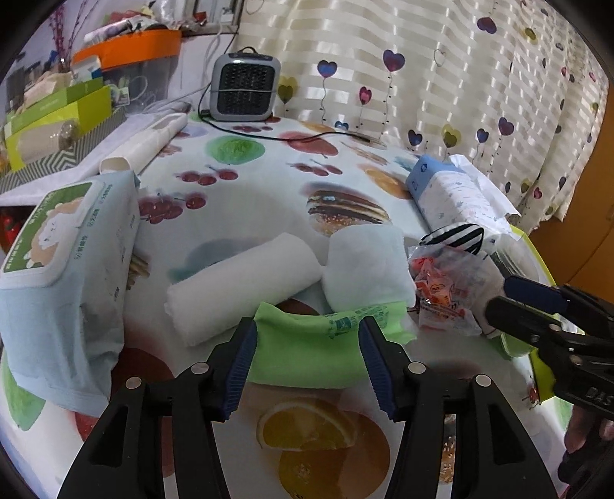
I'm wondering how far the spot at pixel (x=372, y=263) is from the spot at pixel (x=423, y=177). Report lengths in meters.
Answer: Around 0.199m
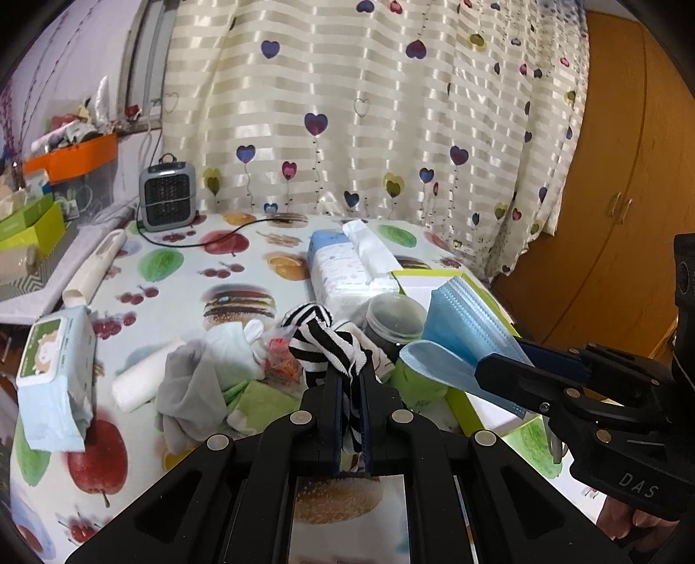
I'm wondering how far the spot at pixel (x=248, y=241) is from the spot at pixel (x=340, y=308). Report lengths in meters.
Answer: Around 0.256m
